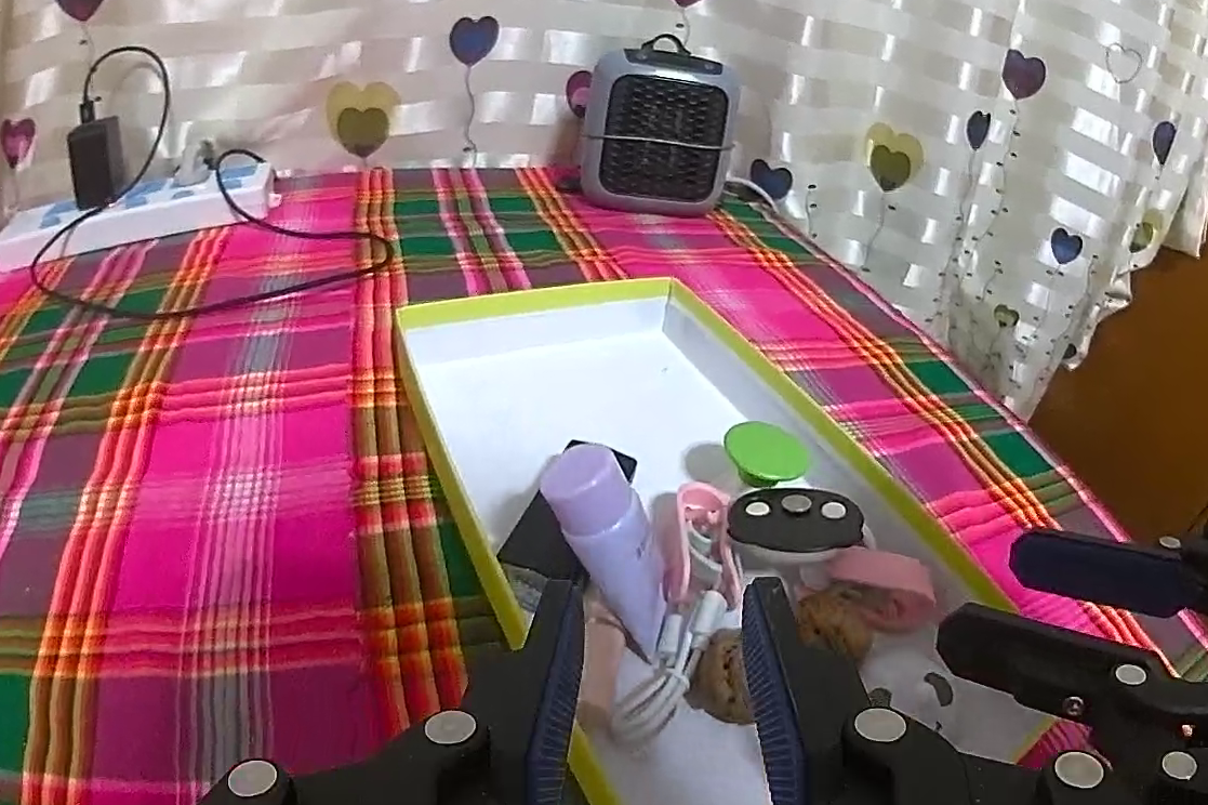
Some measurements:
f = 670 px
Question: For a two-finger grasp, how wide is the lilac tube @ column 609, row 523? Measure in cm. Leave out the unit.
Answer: 2.2

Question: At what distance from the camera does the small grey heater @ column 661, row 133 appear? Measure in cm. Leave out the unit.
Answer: 48.1

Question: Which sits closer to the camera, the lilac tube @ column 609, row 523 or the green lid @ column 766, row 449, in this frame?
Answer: lilac tube

